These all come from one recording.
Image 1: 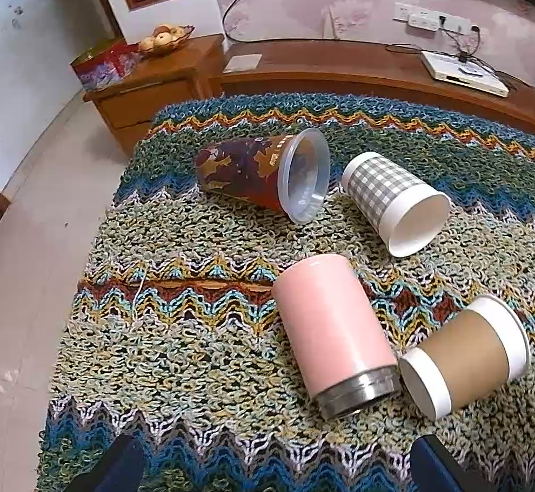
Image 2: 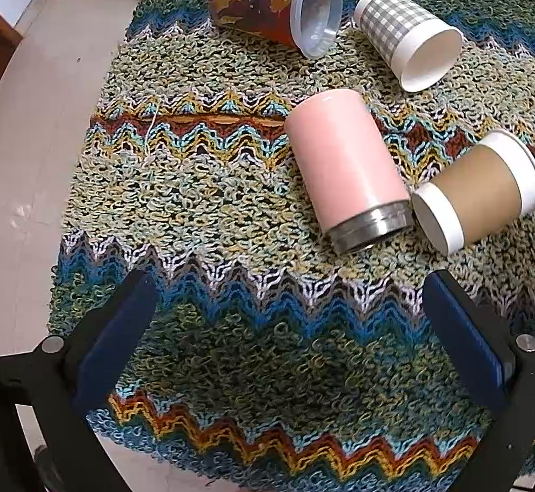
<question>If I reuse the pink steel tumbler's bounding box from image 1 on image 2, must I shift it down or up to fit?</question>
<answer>Up</answer>
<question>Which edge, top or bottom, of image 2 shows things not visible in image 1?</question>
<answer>Bottom</answer>
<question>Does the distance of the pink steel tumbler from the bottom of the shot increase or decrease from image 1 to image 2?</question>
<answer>Increase</answer>
